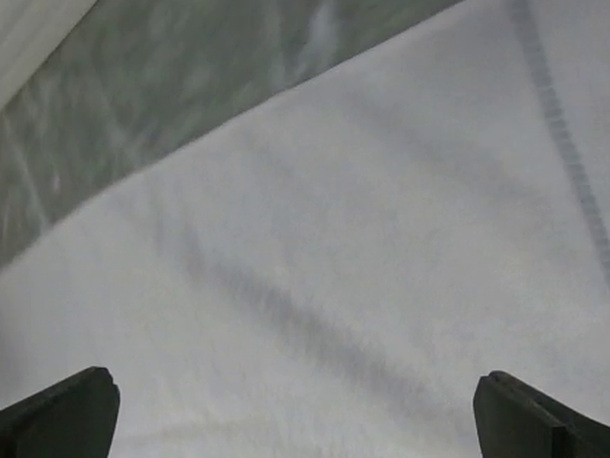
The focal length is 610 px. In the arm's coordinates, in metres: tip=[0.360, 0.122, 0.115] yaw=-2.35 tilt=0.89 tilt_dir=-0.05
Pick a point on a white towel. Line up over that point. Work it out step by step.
White towel: pixel (517, 202)
Where the gripper would land: (486, 302)
Offset right in the picture ≈ 0.009 m
Offset up in the picture ≈ 0.037 m
Picture right, in the arm's axes = (cos(yaw), sin(yaw)) = (cos(-2.35), sin(-2.35)) = (-0.703, -0.711)
Picture up, in the arm's axes = (-sin(yaw), cos(yaw)) = (0.711, -0.703)
Move = offset right × picture right + offset up × picture up = 0.009 × (-0.703, -0.711) + 0.037 × (0.711, -0.703) = (0.020, -0.032) m
New position = tip + move = (0.360, 0.122) + (0.020, -0.032) = (0.380, 0.090) m
Length of the move = √(0.020² + (-0.032)²) = 0.038 m
Lined up to begin with (within 0.02 m)? 0.038 ≥ 0.02, so no
